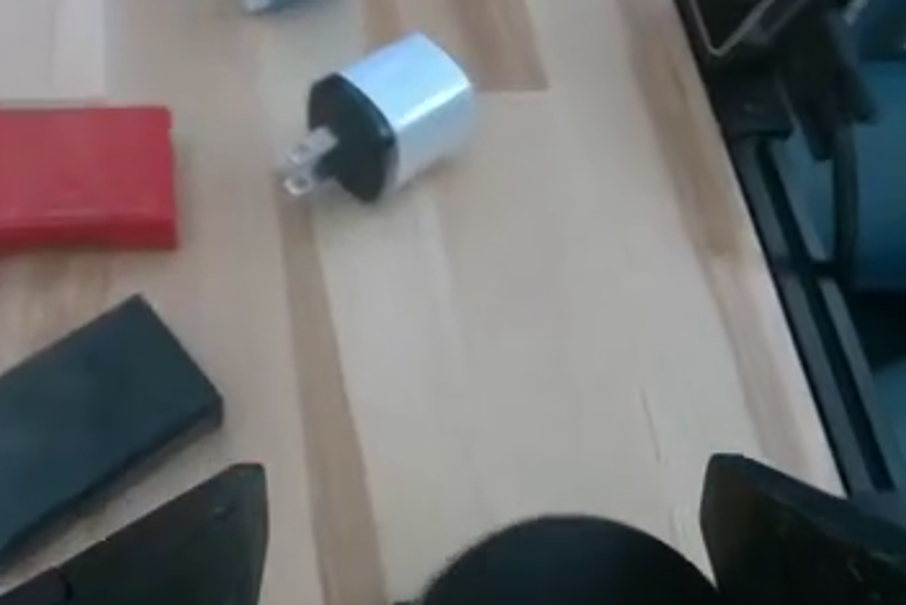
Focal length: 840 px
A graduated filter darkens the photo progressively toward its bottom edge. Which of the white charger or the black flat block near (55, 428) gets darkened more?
the black flat block
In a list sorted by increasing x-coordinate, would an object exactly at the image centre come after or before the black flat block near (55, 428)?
after
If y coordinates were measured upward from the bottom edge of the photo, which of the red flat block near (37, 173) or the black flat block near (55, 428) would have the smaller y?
the black flat block
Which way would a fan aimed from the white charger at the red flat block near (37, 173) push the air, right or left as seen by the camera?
left
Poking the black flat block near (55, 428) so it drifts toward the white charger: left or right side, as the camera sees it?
left
